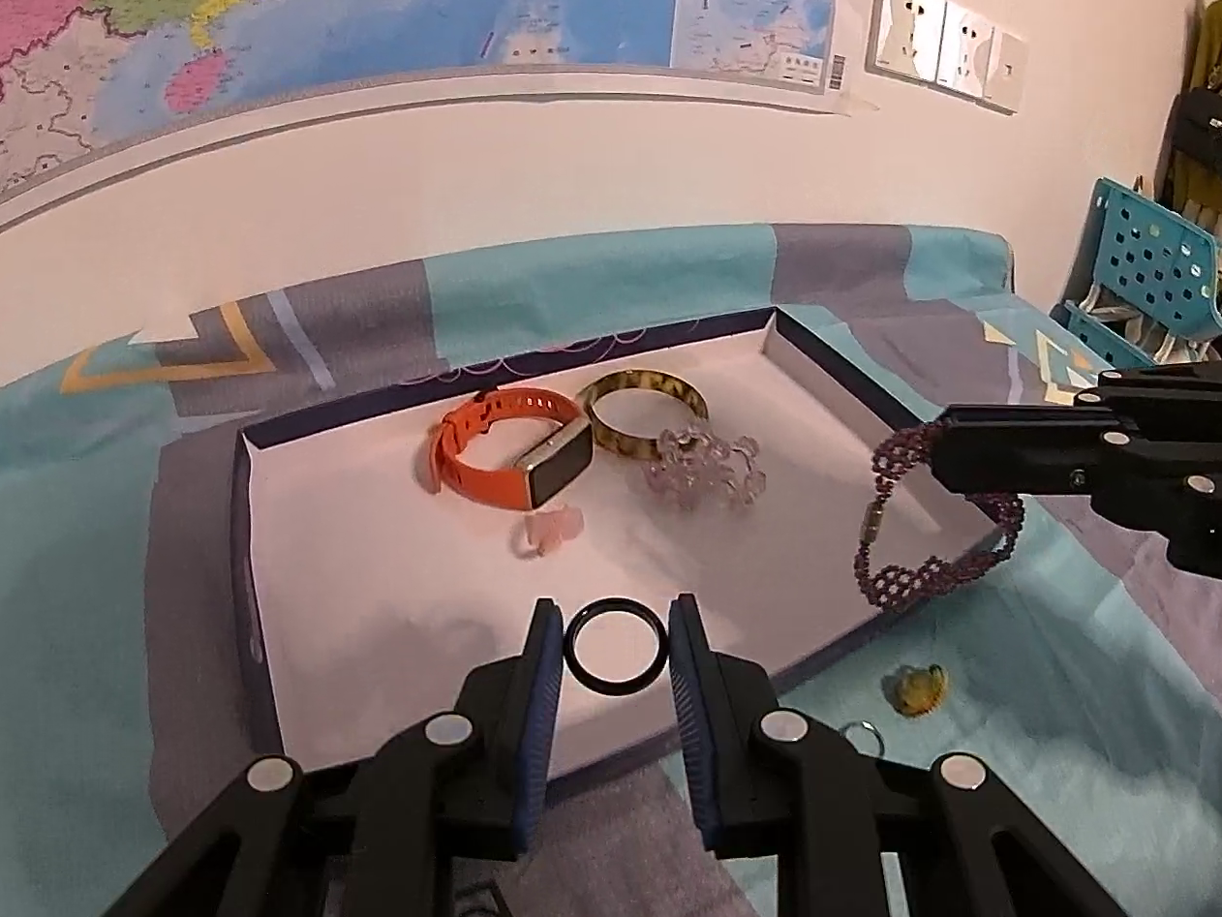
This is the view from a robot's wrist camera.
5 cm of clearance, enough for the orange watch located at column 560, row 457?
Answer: nope
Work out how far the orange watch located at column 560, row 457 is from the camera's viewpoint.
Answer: 24.2 cm
